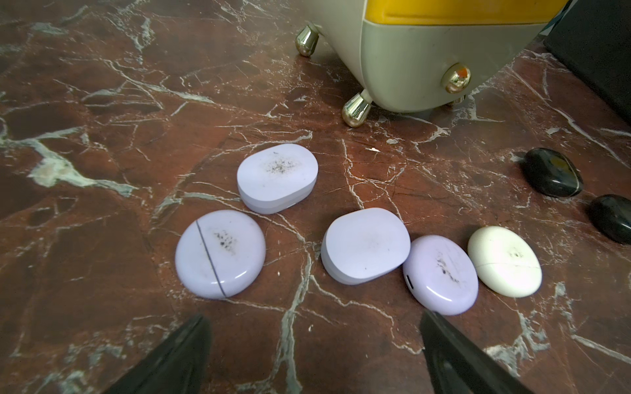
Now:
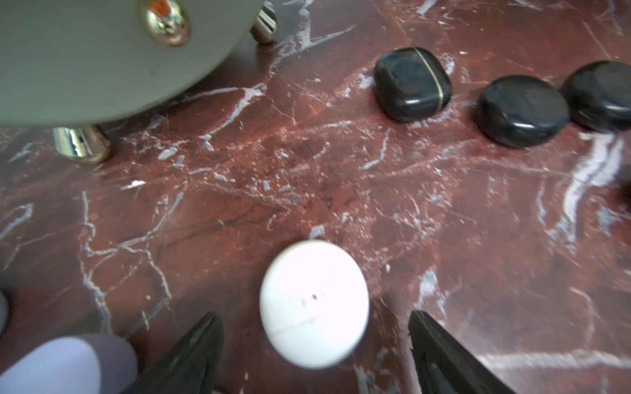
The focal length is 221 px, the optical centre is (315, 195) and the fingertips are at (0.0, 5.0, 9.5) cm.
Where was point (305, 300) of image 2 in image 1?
[511, 254]
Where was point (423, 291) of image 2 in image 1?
[557, 292]
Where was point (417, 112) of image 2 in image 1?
[556, 190]
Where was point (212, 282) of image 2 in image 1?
[427, 226]
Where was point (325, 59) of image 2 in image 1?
[487, 132]
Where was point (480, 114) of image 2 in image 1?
[596, 210]
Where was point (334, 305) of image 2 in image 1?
[527, 265]
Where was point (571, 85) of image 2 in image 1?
out of view
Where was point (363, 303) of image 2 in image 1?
[539, 273]
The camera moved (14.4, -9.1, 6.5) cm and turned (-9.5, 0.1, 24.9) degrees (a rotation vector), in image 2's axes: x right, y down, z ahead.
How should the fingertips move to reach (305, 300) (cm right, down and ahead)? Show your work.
Same point in image 1: (511, 254)
Lens distortion: small
With the camera's turn undone = (511, 254) rotated by (9.5, -0.1, -24.9) degrees = (509, 130)
Disparity in x = 509 − 305 = 204 px
Pixels from centre = 509 − 315 = 194 px
Depth = (focal length × move right − pixels from centre × move ahead) / disparity = (221 × 14.4 − 194 × 6.5) / 204 = (3182.4 − 1261) / 204 = 1921.4 / 204 = 9.4 cm
Right of the camera ≈ -0.4 cm
Down from the camera ≈ 4.2 cm
Offset = (right, down, depth) − fingertips = (-0.4, 4.2, 9.4) − (0.0, 5.0, 9.5) = (-0.4, -0.8, -0.1) cm
Would closing now pinch that exact spot? yes
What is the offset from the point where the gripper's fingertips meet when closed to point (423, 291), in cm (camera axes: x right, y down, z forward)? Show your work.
Same point in image 1: (557, 292)
Lens distortion: small
With the camera's turn undone = (557, 292) rotated by (9.5, -0.1, -24.9) degrees = (562, 146)
Disparity in y = 146 − 291 = -145 px
Pixels from centre = 146 − 195 = -49 px
Depth = (focal length × move down − pixels from centre × move ahead) / disparity = (221 × (-9.1) − (-49) × 6.5) / (-145) = (-2011.1 − (-318.5)) / (-145) = -1692.6 / (-145) = 11.7 cm
Right of the camera ≈ 5.7 cm
Down from the camera ≈ 4.8 cm
Offset = (right, down, depth) − fingertips = (5.7, 4.8, 11.7) − (0.0, 5.0, 9.5) = (5.7, -0.2, 2.2) cm
Would closing now pinch that exact spot? no
